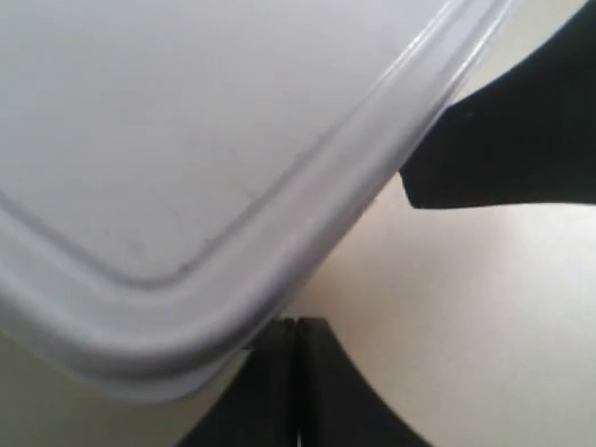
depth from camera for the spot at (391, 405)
~167 mm
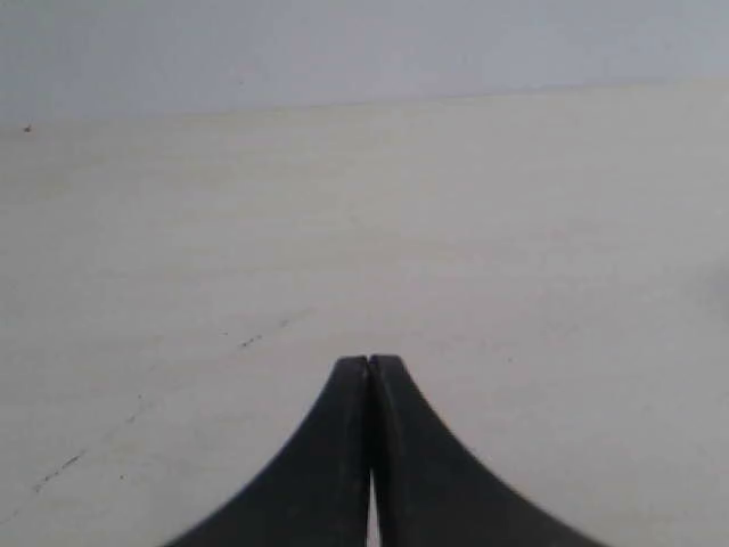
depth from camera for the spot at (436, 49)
~626 mm
